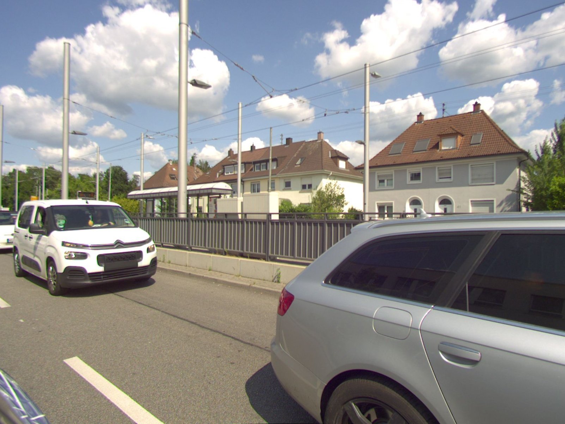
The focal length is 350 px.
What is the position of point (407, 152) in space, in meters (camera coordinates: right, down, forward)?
(11.77, -5.49, 32.97)

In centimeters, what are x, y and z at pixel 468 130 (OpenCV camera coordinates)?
(1643, -700, 3089)

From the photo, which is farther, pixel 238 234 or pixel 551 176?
pixel 551 176

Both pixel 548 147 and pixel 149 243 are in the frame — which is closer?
pixel 149 243

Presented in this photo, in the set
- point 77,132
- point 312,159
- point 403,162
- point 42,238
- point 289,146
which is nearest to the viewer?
point 42,238

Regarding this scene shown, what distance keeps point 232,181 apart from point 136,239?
4124cm

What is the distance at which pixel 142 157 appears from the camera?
33.5 meters

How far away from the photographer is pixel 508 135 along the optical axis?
1165 inches

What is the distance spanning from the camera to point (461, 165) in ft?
94.0

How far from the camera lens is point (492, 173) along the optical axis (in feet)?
89.6

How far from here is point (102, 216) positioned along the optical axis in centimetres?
846

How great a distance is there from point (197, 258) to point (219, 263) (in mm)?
855

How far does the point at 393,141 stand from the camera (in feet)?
116

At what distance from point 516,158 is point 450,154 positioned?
470cm

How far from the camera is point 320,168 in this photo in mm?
38423

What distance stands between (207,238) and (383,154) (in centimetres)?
2940

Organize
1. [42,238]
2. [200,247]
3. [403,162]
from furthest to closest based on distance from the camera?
[403,162], [200,247], [42,238]

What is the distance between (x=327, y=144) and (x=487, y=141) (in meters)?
19.2

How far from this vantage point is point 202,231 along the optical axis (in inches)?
340

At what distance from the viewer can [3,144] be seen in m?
26.0

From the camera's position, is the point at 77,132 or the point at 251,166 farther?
the point at 251,166

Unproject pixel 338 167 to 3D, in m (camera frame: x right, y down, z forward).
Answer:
(6.64, -5.12, 41.52)

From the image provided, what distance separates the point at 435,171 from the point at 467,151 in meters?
2.83
